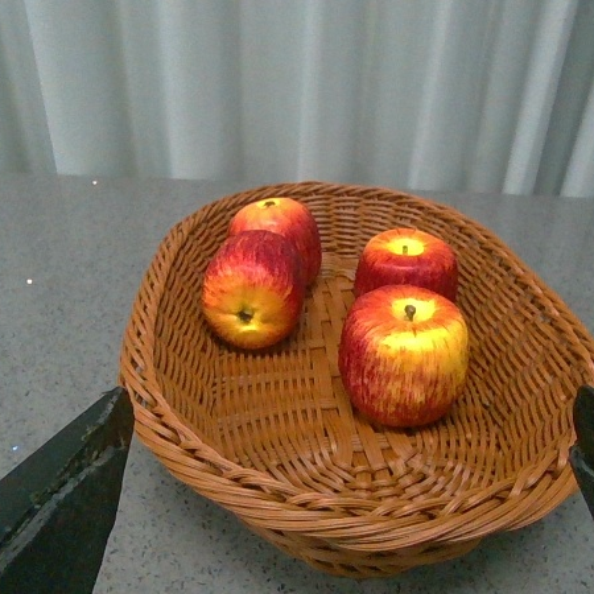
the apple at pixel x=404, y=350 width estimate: 6.5 centimetres.
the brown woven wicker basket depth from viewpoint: 27.6 centimetres.
